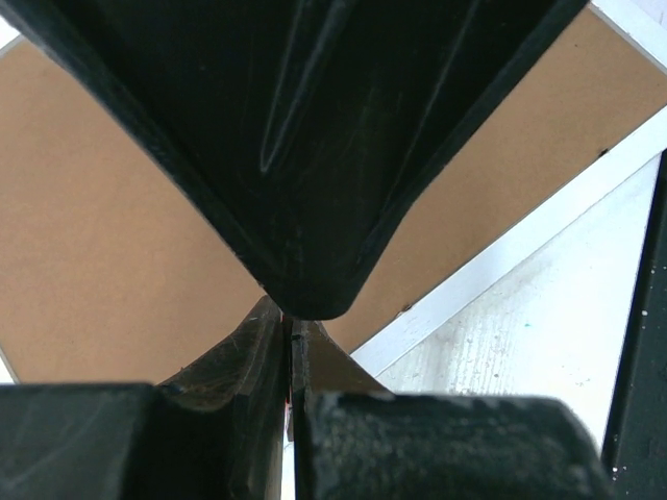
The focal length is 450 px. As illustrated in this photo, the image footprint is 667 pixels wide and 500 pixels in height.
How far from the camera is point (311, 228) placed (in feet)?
0.24

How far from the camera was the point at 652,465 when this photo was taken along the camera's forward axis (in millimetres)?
247

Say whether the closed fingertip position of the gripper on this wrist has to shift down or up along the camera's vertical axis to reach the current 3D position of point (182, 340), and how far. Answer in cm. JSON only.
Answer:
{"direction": "down", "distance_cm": 3.3}

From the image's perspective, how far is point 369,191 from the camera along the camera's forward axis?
7.2 centimetres

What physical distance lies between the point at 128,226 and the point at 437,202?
7.34 inches

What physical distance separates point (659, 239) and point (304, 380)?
0.900 ft

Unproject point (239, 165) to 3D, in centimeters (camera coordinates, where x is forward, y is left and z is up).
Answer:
(6.2, 1.3, 1.2)

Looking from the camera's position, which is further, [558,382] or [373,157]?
[558,382]

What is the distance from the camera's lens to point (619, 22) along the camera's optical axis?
27.9 centimetres

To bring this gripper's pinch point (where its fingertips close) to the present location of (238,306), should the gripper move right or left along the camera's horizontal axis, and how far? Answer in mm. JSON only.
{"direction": "left", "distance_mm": 40}

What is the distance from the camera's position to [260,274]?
2.95 inches

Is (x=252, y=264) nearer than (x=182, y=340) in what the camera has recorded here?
Yes

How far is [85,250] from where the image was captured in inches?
10.60

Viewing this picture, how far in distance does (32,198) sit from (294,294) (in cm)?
27.7

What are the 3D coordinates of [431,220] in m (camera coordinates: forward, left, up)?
(0.263, -0.056, 0.017)

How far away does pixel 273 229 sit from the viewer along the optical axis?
71 mm

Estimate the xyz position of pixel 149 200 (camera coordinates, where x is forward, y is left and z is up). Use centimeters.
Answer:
(27.3, 11.4, 3.1)

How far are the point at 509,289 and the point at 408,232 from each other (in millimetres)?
70

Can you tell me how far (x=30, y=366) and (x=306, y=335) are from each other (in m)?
0.24

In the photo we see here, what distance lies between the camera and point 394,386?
0.864ft

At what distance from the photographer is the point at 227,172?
6.2 cm

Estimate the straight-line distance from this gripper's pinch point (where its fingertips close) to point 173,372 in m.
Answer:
0.14

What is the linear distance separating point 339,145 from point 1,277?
0.30 meters

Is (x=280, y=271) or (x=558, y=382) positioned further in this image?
(x=558, y=382)

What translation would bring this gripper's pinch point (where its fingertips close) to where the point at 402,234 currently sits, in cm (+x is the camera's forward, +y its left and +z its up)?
(11.3, -5.4, 2.7)
